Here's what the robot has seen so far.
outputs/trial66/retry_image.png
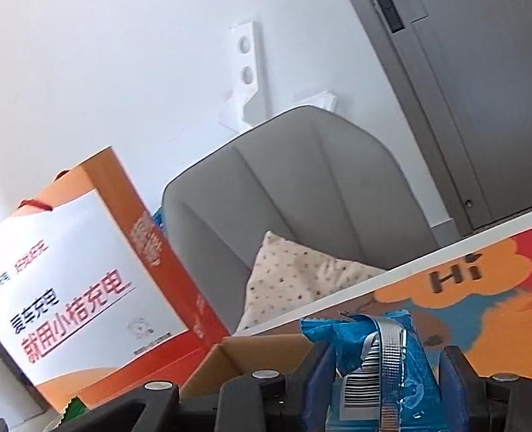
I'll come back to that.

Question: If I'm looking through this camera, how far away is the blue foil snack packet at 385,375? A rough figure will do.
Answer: Close to 12cm.

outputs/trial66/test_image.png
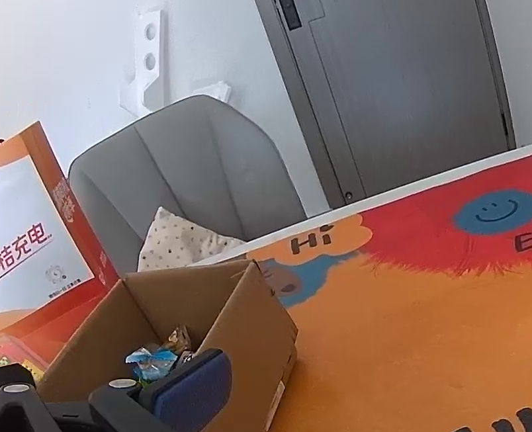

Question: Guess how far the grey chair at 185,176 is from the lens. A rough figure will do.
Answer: 107cm.

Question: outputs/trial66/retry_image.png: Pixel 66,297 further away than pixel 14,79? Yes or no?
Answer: No.

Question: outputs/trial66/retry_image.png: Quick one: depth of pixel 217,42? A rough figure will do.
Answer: 186cm, roughly.

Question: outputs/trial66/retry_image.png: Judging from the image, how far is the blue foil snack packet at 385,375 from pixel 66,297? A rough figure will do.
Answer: The distance is about 40cm.

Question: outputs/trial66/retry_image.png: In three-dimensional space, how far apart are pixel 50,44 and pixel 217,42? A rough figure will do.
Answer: It's about 84cm.

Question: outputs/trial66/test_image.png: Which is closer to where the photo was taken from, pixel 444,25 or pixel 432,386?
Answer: That's pixel 432,386.

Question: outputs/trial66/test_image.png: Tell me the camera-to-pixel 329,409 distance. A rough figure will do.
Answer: Approximately 34cm.

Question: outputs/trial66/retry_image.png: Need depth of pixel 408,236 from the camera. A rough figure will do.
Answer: 91cm, roughly.

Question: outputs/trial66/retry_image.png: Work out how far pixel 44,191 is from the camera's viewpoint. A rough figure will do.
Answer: It's about 43cm away.

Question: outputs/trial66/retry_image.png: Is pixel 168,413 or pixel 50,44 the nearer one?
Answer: Should be pixel 168,413.

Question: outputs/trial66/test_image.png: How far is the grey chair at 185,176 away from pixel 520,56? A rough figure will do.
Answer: That's roughly 131cm.

